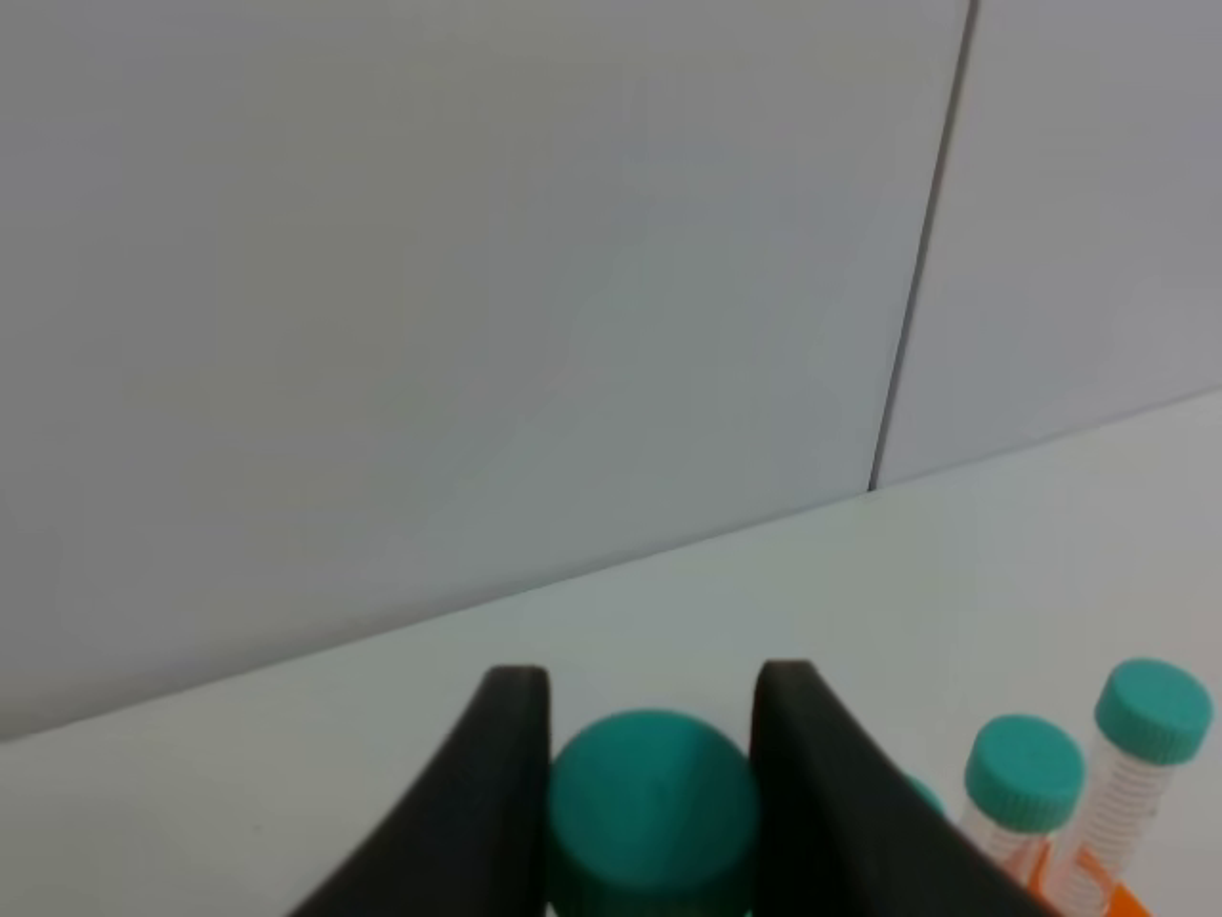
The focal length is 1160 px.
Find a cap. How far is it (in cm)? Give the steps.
Location: (1156, 711)
Edges: (1135, 755), (1174, 668)
Size in pixels = √((1174 − 1135)² + (755 − 668)²) = 95 px
True size ≈ 2.2 cm
Distance from the camera = focal length × true size ÷ size in pixels = 1160 × 2.2 ÷ 95 = 26.9 cm
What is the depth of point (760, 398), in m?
0.463
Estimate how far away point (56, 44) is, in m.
0.278
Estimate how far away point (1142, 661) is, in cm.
26.4
